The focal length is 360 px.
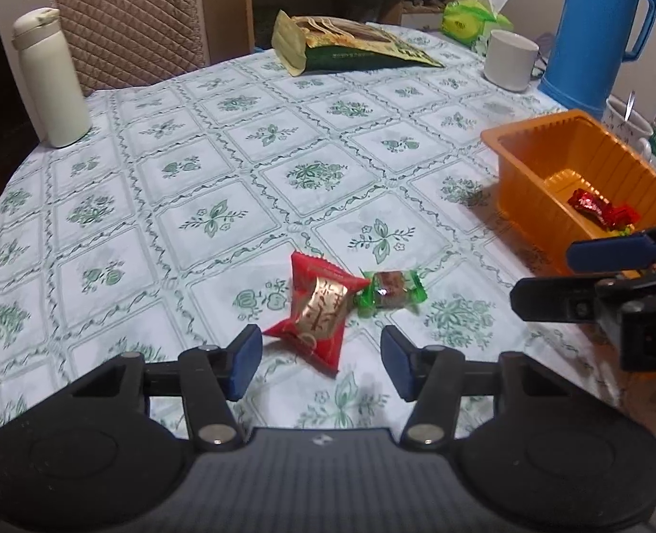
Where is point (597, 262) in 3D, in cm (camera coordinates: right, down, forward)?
(14.6, 0.0, 15.1)

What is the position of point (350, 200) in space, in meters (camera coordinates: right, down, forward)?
(0.018, -0.053, 0.286)

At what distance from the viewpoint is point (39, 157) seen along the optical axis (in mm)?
331

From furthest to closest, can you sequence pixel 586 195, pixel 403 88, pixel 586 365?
1. pixel 403 88
2. pixel 586 195
3. pixel 586 365

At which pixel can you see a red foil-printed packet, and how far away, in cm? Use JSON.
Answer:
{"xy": [319, 312], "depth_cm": 19.3}

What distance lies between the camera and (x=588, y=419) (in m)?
0.055

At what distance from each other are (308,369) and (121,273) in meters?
0.156

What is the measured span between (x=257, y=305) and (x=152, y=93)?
386mm

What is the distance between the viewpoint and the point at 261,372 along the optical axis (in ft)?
0.653

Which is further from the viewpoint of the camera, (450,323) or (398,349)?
(450,323)

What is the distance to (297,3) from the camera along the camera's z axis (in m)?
1.134

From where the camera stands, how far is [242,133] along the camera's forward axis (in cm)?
34.7

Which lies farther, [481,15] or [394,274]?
[481,15]

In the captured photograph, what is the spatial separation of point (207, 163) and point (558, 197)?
0.301 metres

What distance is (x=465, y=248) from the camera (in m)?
0.259

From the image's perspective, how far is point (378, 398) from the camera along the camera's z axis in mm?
192

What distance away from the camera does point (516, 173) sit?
0.237 m

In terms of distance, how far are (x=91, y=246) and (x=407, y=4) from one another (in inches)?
51.52
